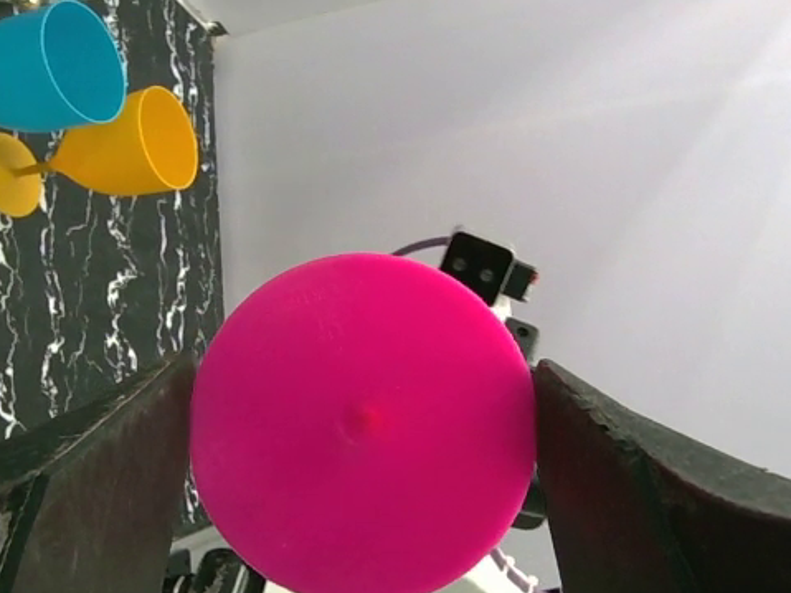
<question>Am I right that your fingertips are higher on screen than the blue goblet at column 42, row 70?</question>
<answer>no</answer>
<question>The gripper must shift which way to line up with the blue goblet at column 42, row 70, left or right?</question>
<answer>left</answer>
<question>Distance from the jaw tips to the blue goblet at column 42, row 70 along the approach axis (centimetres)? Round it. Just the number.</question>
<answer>27</answer>
